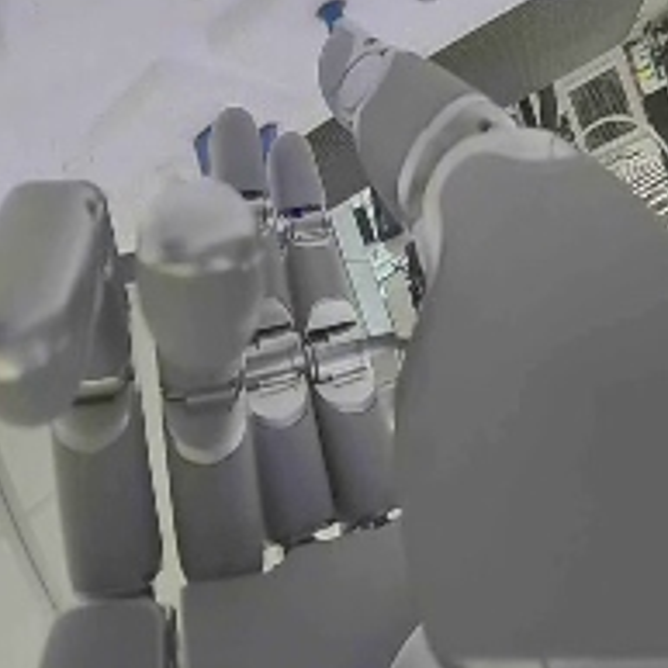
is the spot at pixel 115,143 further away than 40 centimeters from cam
No.
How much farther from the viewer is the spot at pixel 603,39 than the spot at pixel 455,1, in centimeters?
24.0 centimeters.
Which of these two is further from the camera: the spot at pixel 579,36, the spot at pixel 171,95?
The spot at pixel 579,36.
